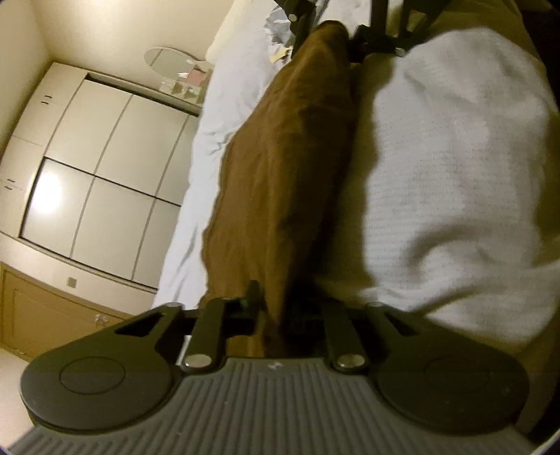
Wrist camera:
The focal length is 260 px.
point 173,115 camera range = 218.5 cm
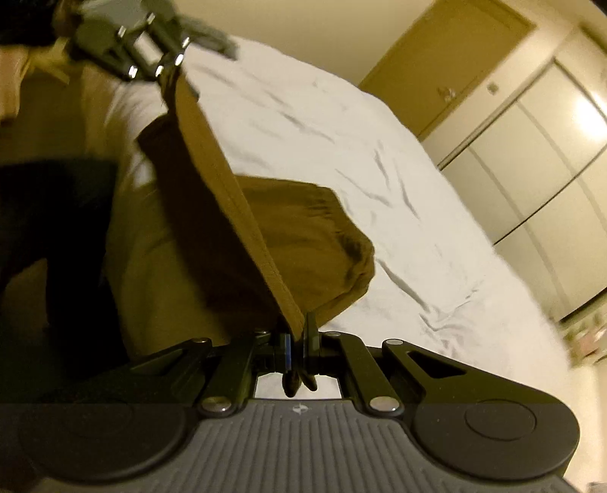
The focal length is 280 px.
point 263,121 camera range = 59.5 cm
